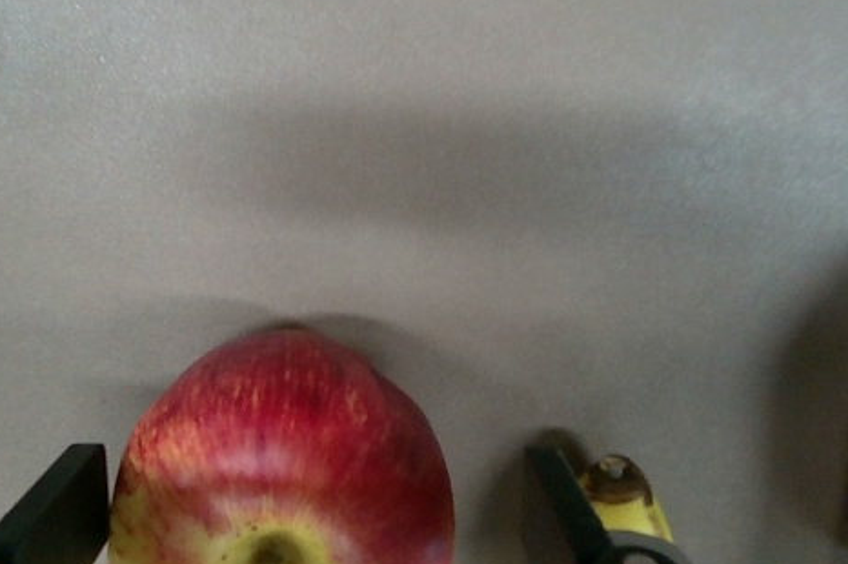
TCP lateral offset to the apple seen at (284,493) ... 0.3cm left
